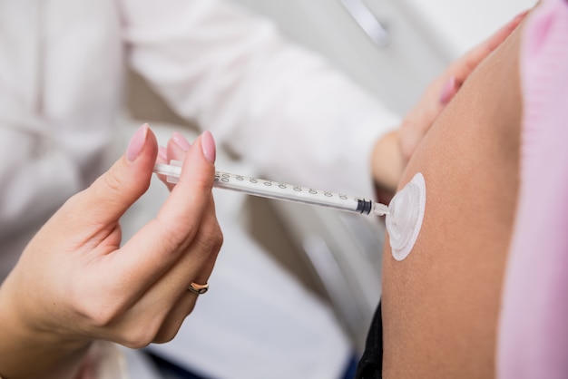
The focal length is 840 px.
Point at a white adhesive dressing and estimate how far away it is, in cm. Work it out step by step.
Position in the image: (406, 217)
Endpoints: (396, 259), (418, 172)
Size in pixels = sqrt((418 - 396)^2 + (259 - 172)^2) = 90 px
True size ≈ 3.9 cm
Depth = focal length * true size / size in pixels = 840 * 3.9 / 90 = 36.4 cm
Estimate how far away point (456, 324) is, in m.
0.325
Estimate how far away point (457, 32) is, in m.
0.534
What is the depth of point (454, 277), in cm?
33.0
